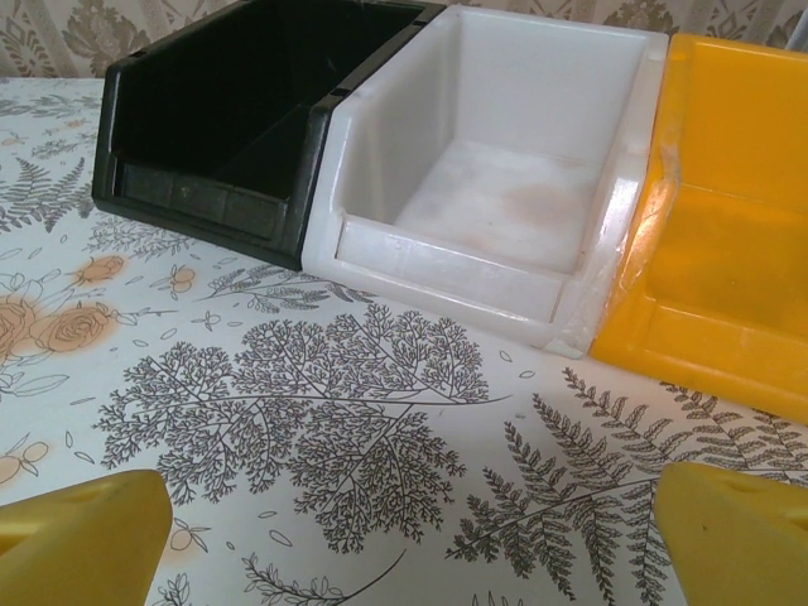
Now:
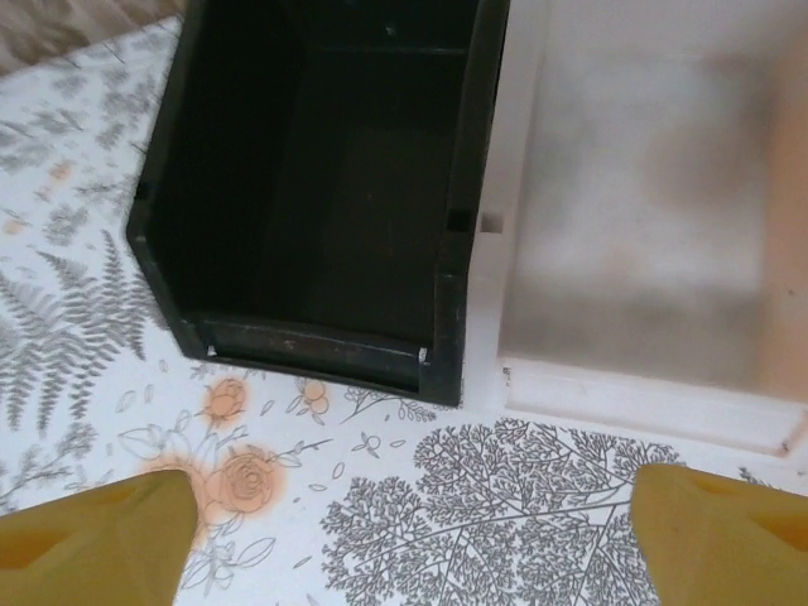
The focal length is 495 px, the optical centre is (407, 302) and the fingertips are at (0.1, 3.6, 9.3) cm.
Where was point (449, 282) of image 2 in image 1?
[316, 118]
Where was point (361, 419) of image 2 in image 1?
[213, 302]
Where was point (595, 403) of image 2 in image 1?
[408, 260]
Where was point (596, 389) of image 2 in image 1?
[410, 244]
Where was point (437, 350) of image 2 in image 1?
[293, 197]
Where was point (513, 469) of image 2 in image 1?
[329, 360]
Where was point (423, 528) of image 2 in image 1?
[222, 392]
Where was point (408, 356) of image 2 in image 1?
[269, 203]
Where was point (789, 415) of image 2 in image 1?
[556, 281]
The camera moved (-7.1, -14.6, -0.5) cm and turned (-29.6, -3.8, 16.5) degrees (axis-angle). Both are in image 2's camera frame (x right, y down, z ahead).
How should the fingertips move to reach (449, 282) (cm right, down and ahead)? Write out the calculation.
Same point in image 1: (316, 118)
Lens distortion: small
Without the rotation = (316, 118) rotated by (29.6, 3.8, -16.5) degrees = (204, -222)
Disparity in y = -222 - 282 = -504 px
Pixels from centre = -222 - 302 = -524 px
Depth = (focal length * move down - pixels from centre * move ahead) / disparity = (495 * (-14.6) - (-524) * (-0.5)) / (-504) = (-7227 - 262) / (-504) = -7489 / (-504) = 14.9 cm
Right of the camera = (x - centre x) * depth / focal length = (449 - 407) * 14.9 / 495 = 1.3 cm
Down from the camera = (y - centre y) * depth / focal length = (282 - 302) * 14.9 / 495 = -0.6 cm
From the fingertips = (right, down, depth) - fingertips = (1.3, -0.6, 14.9) - (0.1, 3.6, 9.3) = (1.2, -4.2, 5.6) cm
Is that point where the fingertips would close? no
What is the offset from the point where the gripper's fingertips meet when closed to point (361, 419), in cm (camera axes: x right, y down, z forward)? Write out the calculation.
Same point in image 1: (213, 302)
Lens distortion: small
Without the rotation = (213, 302) rotated by (29.6, 3.8, -16.5) degrees = (200, 89)
Disparity in y = 89 - 419 = -330 px
Pixels from centre = 89 - 302 = -213 px
Depth = (focal length * move down - pixels from centre * move ahead) / disparity = (495 * (-14.6) - (-213) * (-0.5)) / (-330) = (-7227 - 106.5) / (-330) = -7333.5 / (-330) = 22.2 cm
Right of the camera = (x - centre x) * depth / focal length = (361 - 407) * 22.2 / 495 = -2.1 cm
Down from the camera = (y - centre y) * depth / focal length = (419 - 302) * 22.2 / 495 = 5.2 cm
From the fingertips = (right, down, depth) - fingertips = (-2.1, 5.2, 22.2) - (0.1, 3.6, 9.3) = (-2.2, 1.6, 12.9) cm
Is that point where the fingertips would close? no
